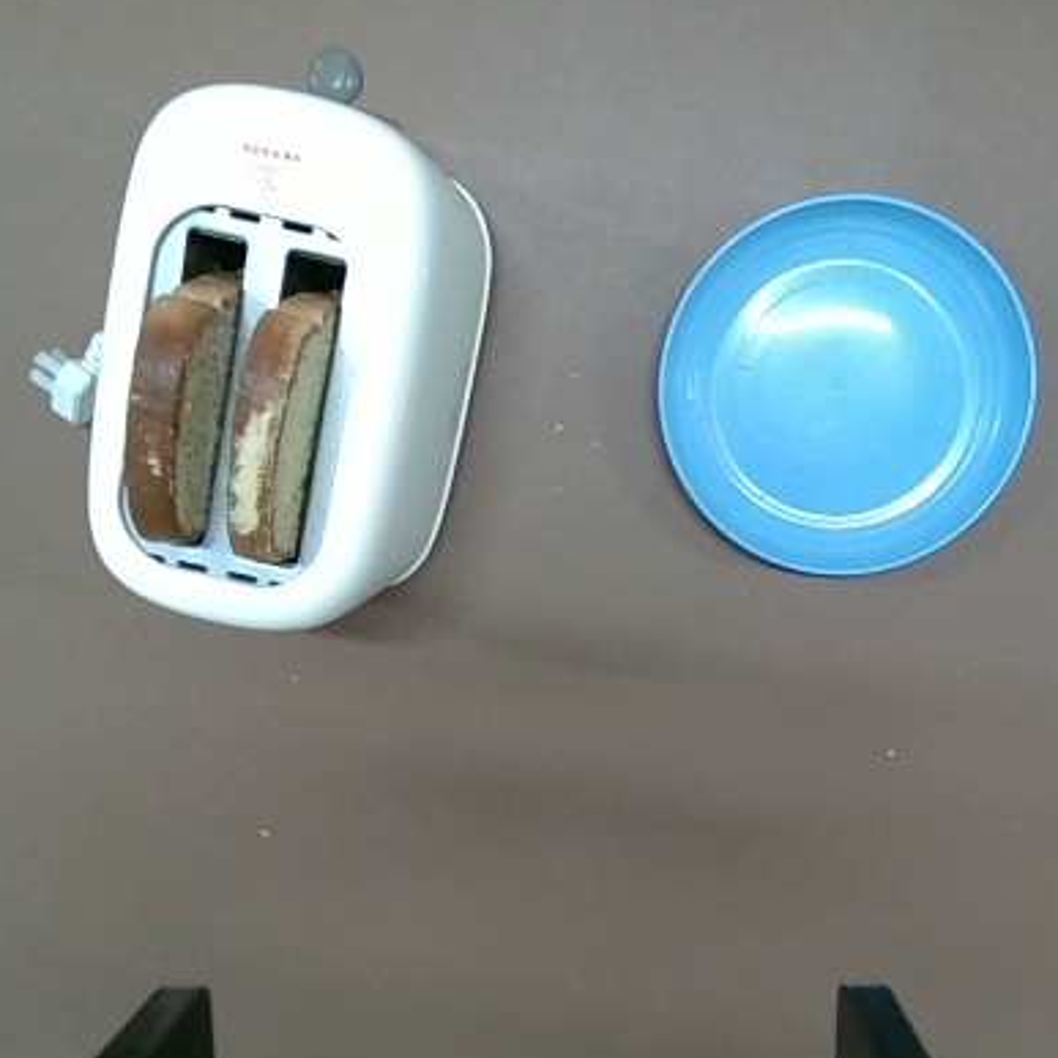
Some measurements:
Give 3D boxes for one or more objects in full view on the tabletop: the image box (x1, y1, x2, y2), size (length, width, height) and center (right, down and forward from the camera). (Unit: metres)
1. blue plate: [659, 194, 1036, 577], [0.194, 0.193, 0.020], [0.170, -0.075, 0.571] m

